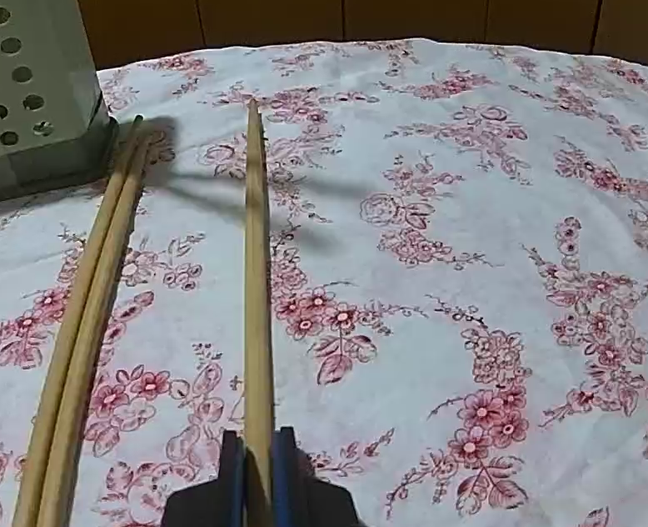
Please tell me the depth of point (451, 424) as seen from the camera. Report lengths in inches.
It's about 5.2 inches away.
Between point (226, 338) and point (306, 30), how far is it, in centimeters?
Roughly 130.5 centimeters.
